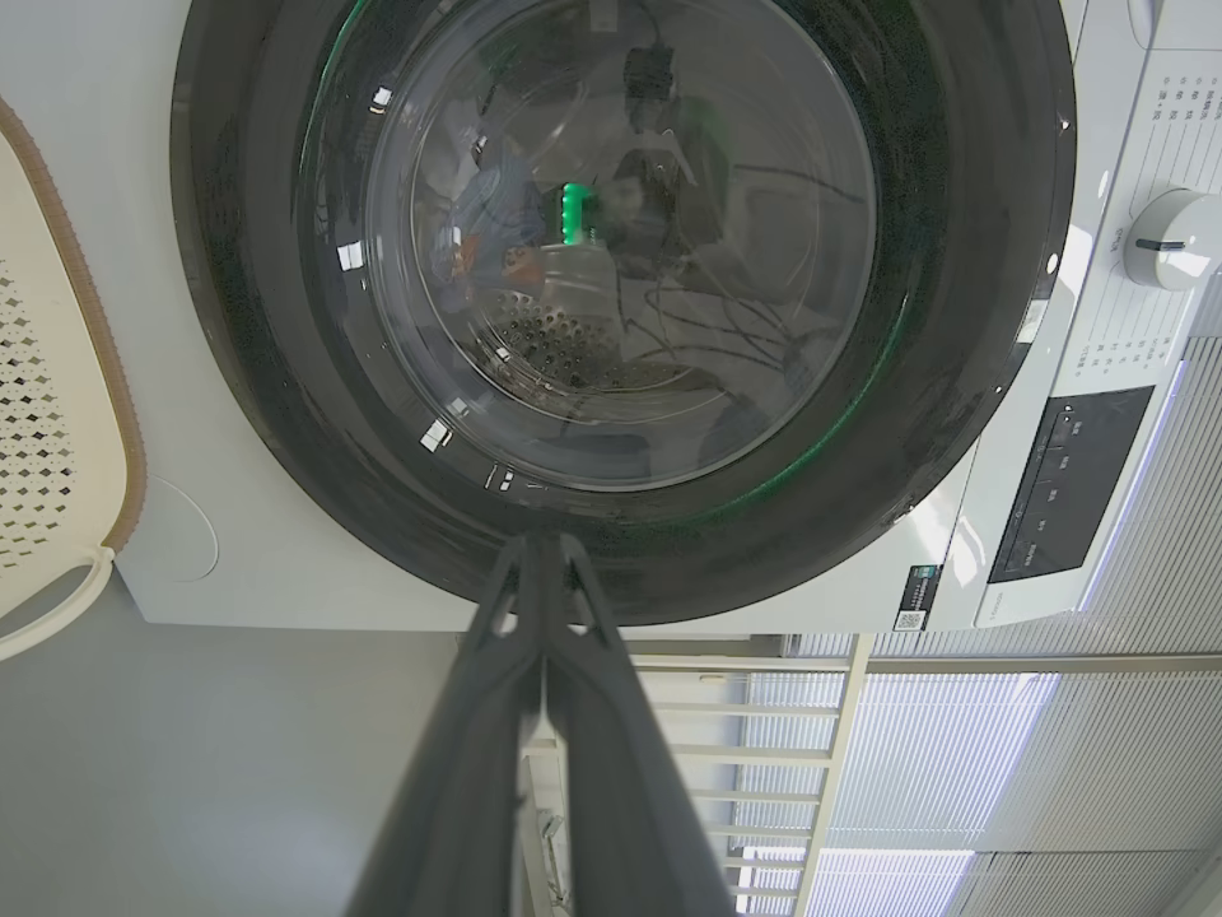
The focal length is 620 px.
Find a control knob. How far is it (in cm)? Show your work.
Position in the image: (1178, 238)
Edge pixels: (1169, 289), (1189, 189)
Size in pixels = sqrt((1189 - 1169)^2 + (289 - 189)^2) = 102 px
Actual size: about 4.8 cm
Depth = focal length * actual size / size in pixels = 620 * 4.8 / 102 = 29.2 cm
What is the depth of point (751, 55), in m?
0.306
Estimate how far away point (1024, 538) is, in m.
0.398
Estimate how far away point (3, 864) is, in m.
0.400
